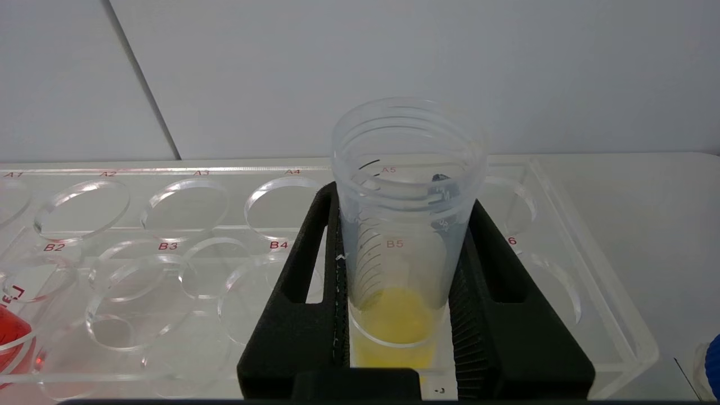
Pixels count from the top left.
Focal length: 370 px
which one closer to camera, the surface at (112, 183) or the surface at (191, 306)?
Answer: surface at (191, 306)
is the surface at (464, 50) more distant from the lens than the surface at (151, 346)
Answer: yes
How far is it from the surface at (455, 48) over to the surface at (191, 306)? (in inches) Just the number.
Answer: 7.9
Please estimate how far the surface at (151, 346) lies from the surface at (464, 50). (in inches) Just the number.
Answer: 8.9
